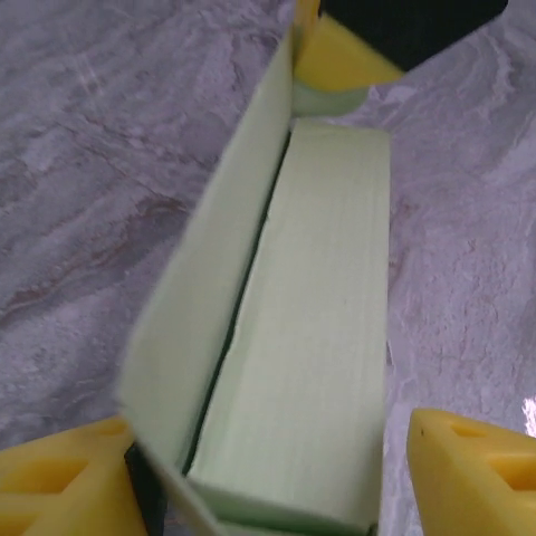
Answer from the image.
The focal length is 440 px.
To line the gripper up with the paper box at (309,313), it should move 0.5 centimeters right and 1.6 centimeters up.
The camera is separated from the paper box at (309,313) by 10.6 centimeters.
